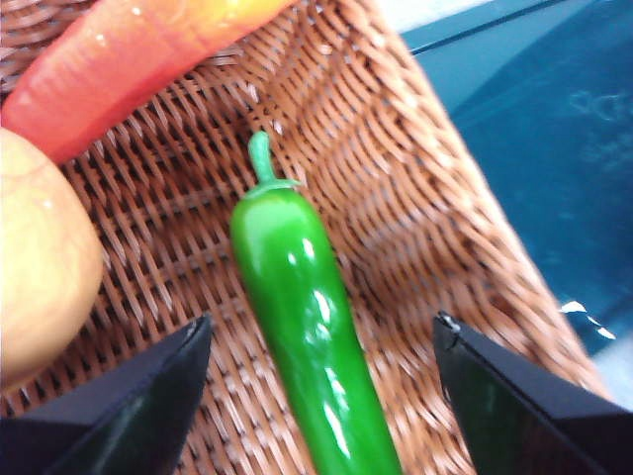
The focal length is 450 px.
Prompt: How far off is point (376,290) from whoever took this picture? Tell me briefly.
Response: The photo places point (376,290) at a depth of 172 millimeters.

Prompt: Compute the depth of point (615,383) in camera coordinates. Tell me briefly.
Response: The camera depth at point (615,383) is 196 millimeters.

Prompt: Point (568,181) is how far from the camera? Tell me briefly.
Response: The z-distance from the camera to point (568,181) is 213 millimeters.

